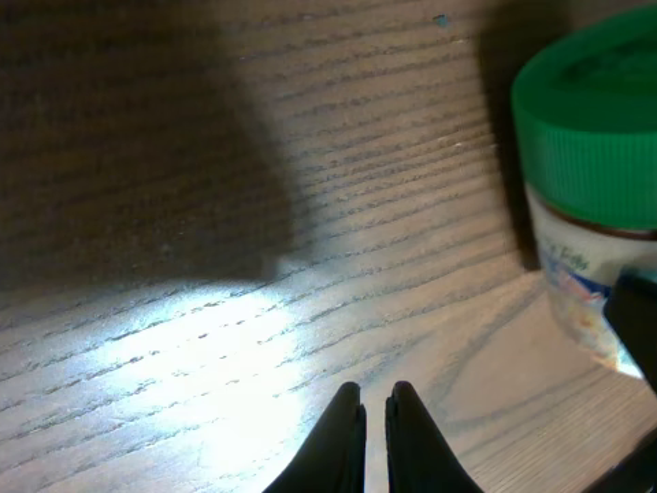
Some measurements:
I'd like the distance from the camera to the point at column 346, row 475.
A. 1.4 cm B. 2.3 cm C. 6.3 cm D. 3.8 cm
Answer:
C
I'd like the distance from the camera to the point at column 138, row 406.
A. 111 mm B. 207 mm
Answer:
A
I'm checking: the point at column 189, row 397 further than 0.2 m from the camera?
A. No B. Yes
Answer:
A
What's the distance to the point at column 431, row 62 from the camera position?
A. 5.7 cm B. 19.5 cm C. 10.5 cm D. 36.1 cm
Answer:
C
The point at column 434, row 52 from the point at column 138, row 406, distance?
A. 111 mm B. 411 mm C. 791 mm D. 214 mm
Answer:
A
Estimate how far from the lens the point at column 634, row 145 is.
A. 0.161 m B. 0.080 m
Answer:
B
